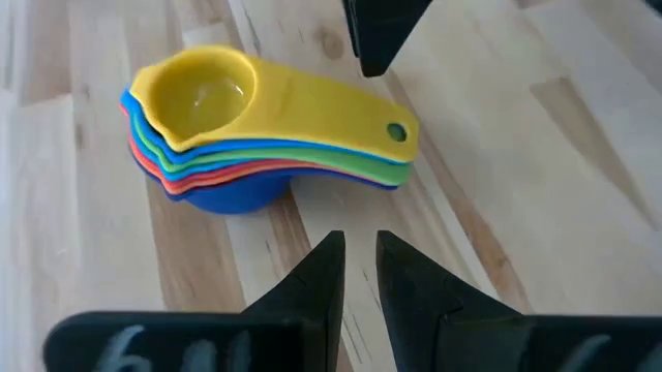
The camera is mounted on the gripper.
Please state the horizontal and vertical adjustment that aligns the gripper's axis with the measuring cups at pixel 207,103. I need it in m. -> You'd move 0.072 metres to the left and 0.039 metres up.
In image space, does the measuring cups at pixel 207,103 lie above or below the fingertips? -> The measuring cups at pixel 207,103 appears above the fingertips in the photo.
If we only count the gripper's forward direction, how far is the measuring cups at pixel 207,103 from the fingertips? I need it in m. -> 0.071 metres more.
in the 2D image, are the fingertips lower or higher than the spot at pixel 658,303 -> In the 2D image, the fingertips appear higher than the spot at pixel 658,303.
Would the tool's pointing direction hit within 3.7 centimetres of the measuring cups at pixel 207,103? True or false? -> False
